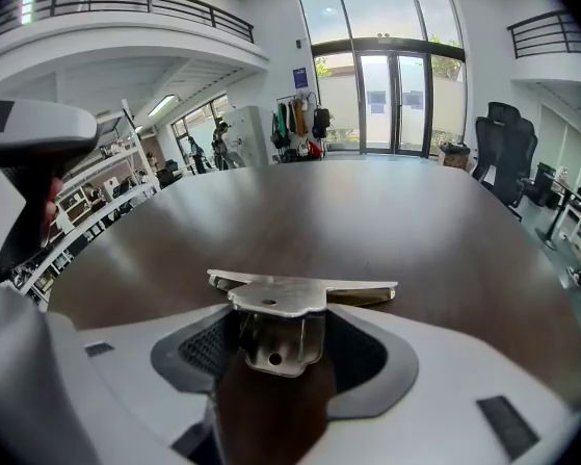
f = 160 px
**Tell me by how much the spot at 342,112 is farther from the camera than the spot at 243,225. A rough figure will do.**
Looks like 2.8 m.

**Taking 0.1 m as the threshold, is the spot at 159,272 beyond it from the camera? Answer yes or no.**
yes

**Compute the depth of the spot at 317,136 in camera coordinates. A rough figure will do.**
I'd estimate 3.2 m.

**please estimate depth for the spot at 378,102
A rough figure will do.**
I'd say 2.7 m.

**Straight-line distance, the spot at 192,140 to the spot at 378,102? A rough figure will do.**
5.5 m

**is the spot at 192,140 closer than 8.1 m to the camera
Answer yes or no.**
yes

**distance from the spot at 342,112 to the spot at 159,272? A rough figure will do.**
It comes to 4.4 m.

